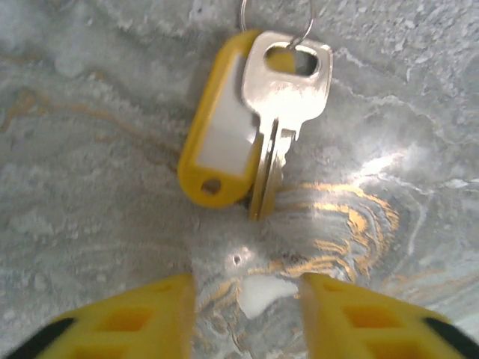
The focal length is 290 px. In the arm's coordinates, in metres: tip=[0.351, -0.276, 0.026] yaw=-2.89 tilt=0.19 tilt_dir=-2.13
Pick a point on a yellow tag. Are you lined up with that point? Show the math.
Yellow tag: pixel (217, 134)
Going straight down, the gripper lands at: (244, 275)
Gap right in the image ≈ -0.007 m
Gap up in the image ≈ 0.049 m
Image right, in the arm's axes = (cos(yaw), sin(yaw)) = (cos(-2.89), sin(-2.89)) = (-0.969, -0.249)
Image up, in the arm's axes = (-sin(yaw), cos(yaw)) = (0.249, -0.969)
Move = gap right × image right + gap up × image up = -0.007 × (-0.969, -0.249) + 0.049 × (0.249, -0.969) = (0.019, -0.046) m
Target = tip + move = (0.351, -0.276) + (0.019, -0.046) = (0.370, -0.322) m
Distance to move = √(0.019² + (-0.046)²) = 0.050 m
Lined up (within 0.02 m)? 0.050 ≥ 0.02, so no
